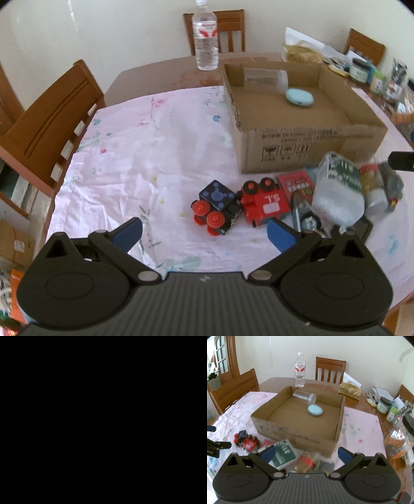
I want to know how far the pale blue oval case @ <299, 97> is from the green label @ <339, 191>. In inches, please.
Estimated: 9.2 inches.
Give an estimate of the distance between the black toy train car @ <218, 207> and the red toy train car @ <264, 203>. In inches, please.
It's about 2.0 inches.
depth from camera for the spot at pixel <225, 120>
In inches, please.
Looks like 13.3 inches.
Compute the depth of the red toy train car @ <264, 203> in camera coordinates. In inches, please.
I'd say 8.0 inches.
